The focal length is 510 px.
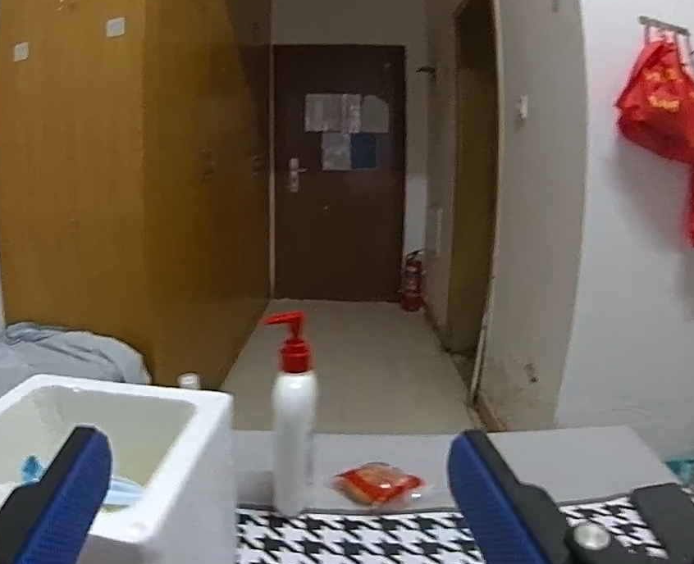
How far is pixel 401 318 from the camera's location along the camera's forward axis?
3.62 metres

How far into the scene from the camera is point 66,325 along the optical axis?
1465 mm

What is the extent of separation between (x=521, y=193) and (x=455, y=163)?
102.2 centimetres

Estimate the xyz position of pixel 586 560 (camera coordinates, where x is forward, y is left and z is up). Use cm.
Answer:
(7.2, -4.4, -4.8)

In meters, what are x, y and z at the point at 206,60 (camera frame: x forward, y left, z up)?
(1.935, 0.572, 0.952)

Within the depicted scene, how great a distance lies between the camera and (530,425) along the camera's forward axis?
161.1 cm

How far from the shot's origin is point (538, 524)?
0.08 metres

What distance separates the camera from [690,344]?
135.3cm

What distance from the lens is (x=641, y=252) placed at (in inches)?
51.01

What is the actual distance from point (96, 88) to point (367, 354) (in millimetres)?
2093

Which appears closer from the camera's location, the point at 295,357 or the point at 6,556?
the point at 6,556

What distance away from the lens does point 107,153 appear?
1346mm

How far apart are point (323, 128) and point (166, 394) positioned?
3.63 metres

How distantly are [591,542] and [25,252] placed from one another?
5.694 feet

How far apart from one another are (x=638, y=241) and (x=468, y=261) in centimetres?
153.8

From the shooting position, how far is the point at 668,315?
4.374 feet

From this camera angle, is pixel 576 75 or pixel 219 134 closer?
pixel 576 75

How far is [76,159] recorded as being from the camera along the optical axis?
134.7 centimetres

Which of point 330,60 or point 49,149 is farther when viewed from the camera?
point 330,60

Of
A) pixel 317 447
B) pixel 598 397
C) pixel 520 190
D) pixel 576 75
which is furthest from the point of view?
pixel 520 190

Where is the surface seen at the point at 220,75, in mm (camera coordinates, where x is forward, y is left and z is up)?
(2163, 568, 972)

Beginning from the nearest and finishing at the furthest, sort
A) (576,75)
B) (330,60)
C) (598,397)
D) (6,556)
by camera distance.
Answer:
1. (6,556)
2. (576,75)
3. (598,397)
4. (330,60)

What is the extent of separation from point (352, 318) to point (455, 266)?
0.99m
